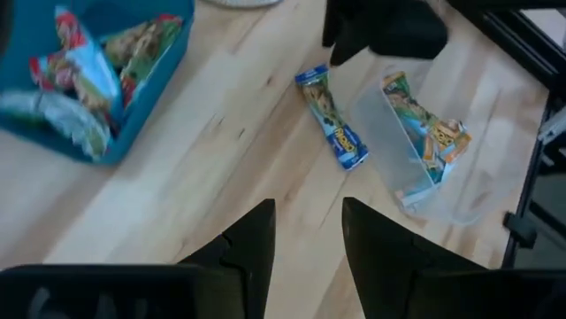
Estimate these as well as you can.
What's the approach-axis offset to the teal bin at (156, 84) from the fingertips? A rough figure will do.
Approx. 19 cm.
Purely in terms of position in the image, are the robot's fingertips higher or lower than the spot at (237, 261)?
The robot's fingertips are higher in the image.
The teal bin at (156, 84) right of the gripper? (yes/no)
no
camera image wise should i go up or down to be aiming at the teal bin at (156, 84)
It's up.
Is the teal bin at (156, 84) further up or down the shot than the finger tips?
In the shot, the teal bin at (156, 84) appears further up.
